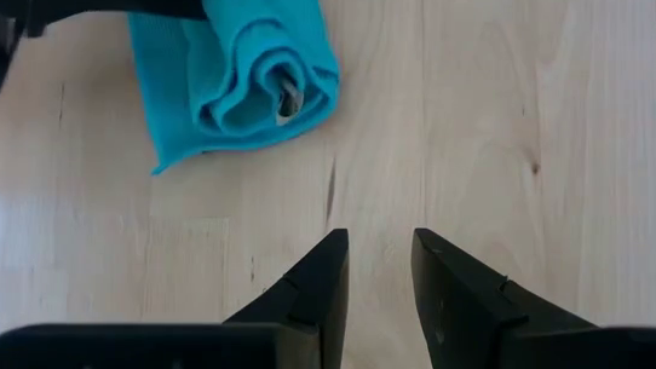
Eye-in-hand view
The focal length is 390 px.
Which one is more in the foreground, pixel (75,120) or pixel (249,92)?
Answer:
Between pixel (249,92) and pixel (75,120), the nearer to the camera turns out to be pixel (249,92).
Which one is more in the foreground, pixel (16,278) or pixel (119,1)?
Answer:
Between pixel (119,1) and pixel (16,278), the nearer to the camera turns out to be pixel (119,1).
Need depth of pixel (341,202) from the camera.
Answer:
Pixel (341,202) sits 18.6 cm from the camera.
